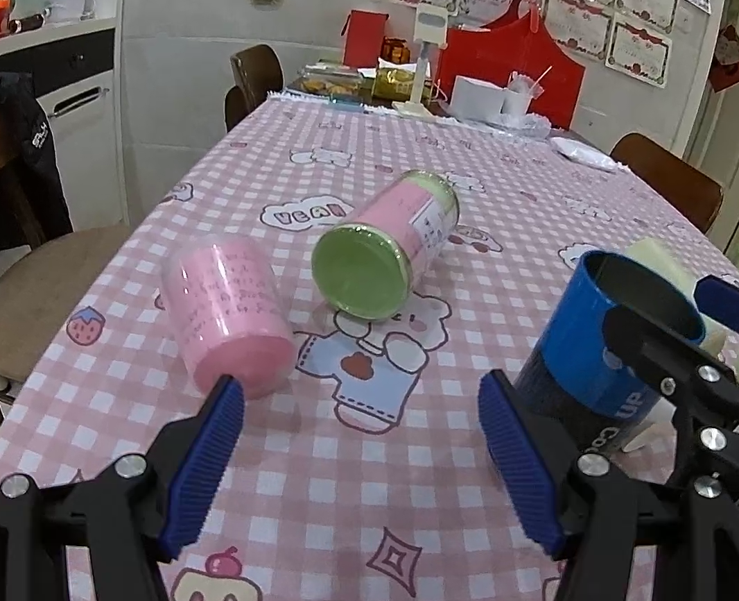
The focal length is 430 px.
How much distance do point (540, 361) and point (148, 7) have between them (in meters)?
1.498

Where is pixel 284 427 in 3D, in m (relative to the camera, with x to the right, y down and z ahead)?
(-0.042, 0.064, 0.205)

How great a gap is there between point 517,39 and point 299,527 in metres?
1.184

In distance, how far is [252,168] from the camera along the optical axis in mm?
447

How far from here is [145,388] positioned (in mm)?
202

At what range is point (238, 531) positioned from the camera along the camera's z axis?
0.156 metres

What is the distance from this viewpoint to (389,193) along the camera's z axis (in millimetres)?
293

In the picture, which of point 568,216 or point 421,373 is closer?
point 421,373

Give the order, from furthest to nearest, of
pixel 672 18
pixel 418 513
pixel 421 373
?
pixel 672 18 → pixel 421 373 → pixel 418 513

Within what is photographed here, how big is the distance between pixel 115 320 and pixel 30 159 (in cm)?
72.6

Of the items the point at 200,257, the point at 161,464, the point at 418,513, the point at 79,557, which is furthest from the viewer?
the point at 200,257

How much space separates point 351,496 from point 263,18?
1330mm

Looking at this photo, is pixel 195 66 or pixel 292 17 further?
pixel 195 66

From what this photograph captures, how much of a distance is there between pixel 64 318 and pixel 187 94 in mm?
921

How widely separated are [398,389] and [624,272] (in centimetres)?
13.6

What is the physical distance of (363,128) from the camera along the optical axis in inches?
25.70

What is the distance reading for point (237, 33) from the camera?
43.00 inches

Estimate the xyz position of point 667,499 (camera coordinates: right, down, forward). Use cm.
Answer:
(6.4, 4.4, 6.8)

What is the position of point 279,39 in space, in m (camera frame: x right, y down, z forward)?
(-0.273, -0.793, 1.114)

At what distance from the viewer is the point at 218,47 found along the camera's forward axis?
1.115m

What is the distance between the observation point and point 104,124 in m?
1.145

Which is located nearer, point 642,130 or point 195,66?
point 195,66

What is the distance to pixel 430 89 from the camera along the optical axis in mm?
857
